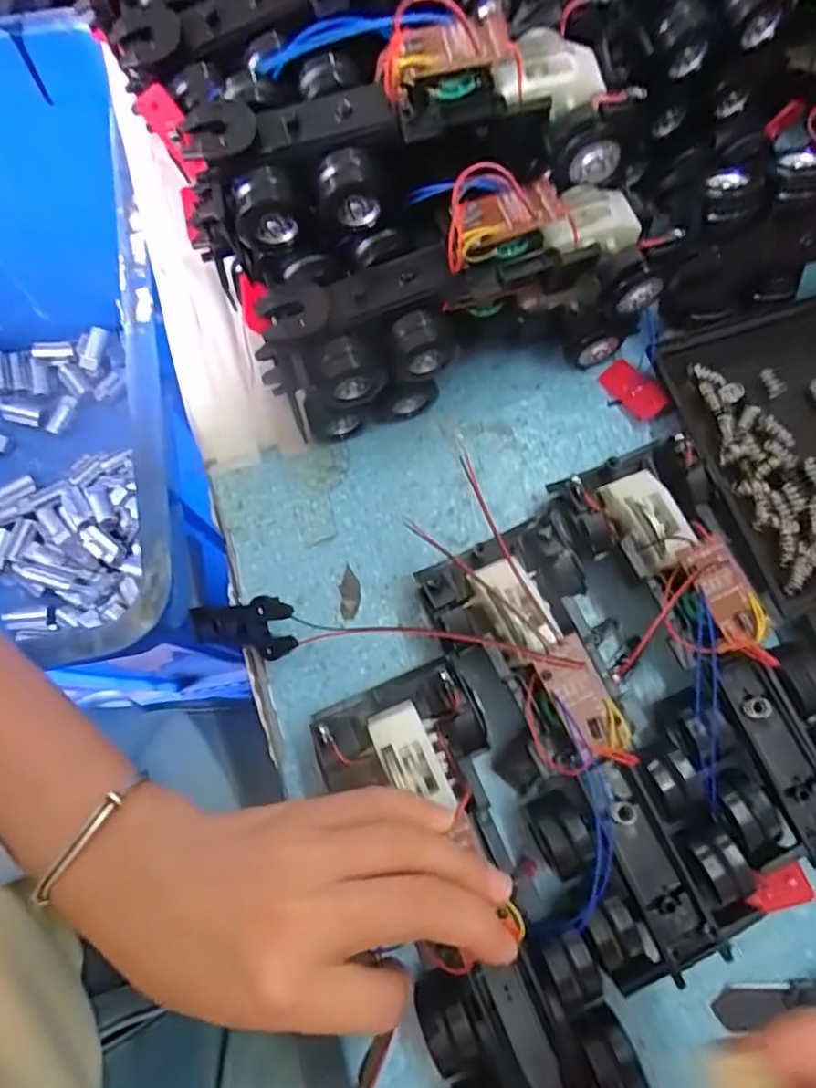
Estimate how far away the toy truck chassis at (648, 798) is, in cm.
26.7
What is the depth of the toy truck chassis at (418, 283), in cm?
30.4
